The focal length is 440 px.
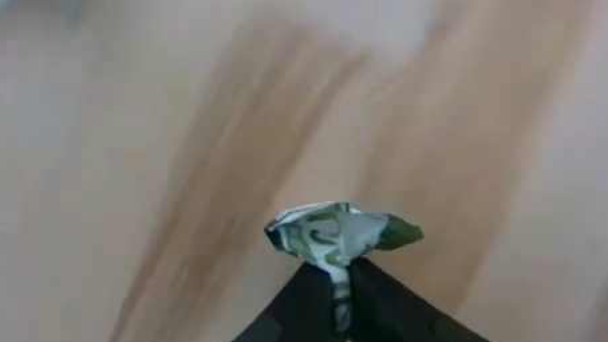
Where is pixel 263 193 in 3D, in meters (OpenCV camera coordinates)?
(-0.013, 0.008, 0.142)

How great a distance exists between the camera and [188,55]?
0.447ft

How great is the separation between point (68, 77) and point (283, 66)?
0.212ft

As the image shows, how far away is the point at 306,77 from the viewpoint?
5.61 inches

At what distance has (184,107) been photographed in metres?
0.14

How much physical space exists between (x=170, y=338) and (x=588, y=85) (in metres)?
0.17

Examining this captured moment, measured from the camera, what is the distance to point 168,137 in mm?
136

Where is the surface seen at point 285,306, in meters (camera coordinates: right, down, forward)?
(-0.003, 0.024, 0.075)

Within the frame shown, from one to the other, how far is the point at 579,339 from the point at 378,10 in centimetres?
14.6

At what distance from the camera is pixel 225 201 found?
0.462ft

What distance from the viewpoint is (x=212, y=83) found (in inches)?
5.42

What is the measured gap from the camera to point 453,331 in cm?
6.6

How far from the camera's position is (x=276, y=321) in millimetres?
70

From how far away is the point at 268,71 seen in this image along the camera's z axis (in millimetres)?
140

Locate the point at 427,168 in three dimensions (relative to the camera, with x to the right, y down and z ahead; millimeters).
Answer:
(43, -1, 151)

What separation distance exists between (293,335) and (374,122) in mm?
96

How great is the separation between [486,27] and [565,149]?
54 mm

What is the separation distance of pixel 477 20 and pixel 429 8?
0.02 metres
